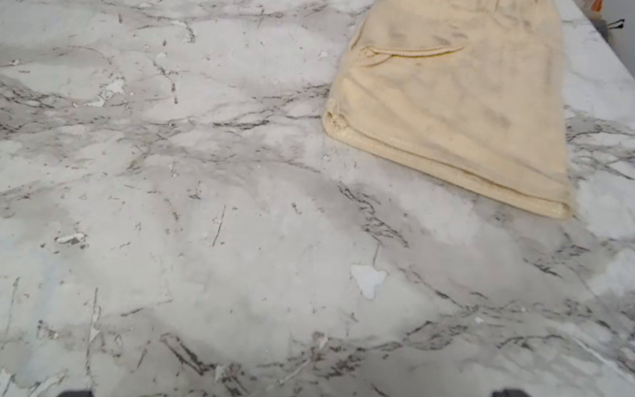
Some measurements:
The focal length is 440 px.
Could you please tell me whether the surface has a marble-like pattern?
Yes, it does.
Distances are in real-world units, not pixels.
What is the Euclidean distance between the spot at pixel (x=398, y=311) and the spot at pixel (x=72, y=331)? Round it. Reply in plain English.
Straight-line distance, the spot at pixel (x=398, y=311) to the spot at pixel (x=72, y=331): 5 in.
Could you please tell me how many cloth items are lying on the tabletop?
One
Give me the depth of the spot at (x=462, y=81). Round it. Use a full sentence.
The z-distance from the camera to the spot at (x=462, y=81) is 11 in.
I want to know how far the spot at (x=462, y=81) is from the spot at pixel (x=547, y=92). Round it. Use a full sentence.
Going straight from the spot at (x=462, y=81) to the spot at pixel (x=547, y=92) covers 2 in.
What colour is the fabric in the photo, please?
Cream or pale yellow
